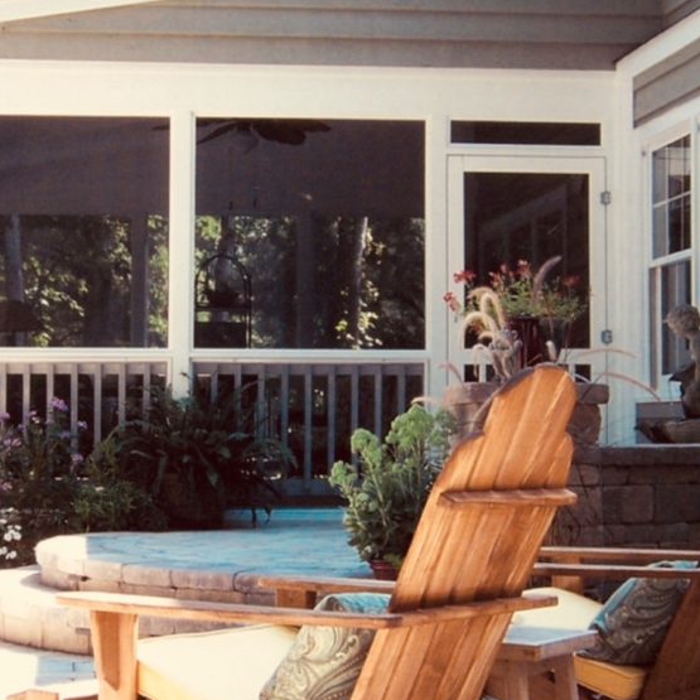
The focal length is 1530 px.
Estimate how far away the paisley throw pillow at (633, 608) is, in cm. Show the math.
Edge pixels: (663, 561), (614, 664)
True span ≈ 26.7 cm
Span in the image = √((663 - 614)² + (664 - 561)²) = 114 px
Distance = focal length · true span / span in the image = 1530 · 26.7 / 114 = 358.3 cm
